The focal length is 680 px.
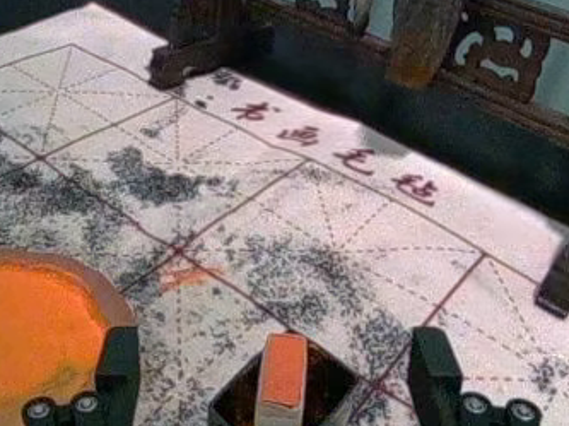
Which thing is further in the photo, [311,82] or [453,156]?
[311,82]

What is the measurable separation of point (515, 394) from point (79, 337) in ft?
0.51

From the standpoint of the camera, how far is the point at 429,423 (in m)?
0.16

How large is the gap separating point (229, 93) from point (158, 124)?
0.06 meters

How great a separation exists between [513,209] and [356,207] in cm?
8.1

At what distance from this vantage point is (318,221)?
1.055 ft

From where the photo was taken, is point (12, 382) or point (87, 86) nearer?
point (12, 382)

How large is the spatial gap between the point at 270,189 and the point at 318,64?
15.1 cm

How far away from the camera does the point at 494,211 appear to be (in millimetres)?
343

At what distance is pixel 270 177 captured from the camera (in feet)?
1.13

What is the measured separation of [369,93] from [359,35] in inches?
3.15

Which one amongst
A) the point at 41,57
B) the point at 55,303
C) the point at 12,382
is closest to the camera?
the point at 12,382

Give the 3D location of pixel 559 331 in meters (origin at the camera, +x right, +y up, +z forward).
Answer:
(0.111, -0.047, 0.286)

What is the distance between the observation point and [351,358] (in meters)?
0.26

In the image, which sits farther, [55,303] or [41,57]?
[41,57]

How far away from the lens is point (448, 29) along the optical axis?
30.0cm

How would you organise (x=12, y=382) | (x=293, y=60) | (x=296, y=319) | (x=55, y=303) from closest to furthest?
(x=12, y=382) → (x=55, y=303) → (x=296, y=319) → (x=293, y=60)

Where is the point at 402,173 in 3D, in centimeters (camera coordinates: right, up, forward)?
(6.2, 2.1, 35.9)

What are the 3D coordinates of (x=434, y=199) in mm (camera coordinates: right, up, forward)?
(75, 8, 344)

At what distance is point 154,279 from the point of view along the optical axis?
0.925 ft

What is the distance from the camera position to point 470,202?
0.35 meters

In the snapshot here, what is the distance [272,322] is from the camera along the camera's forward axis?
0.27 meters

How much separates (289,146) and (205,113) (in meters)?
0.06
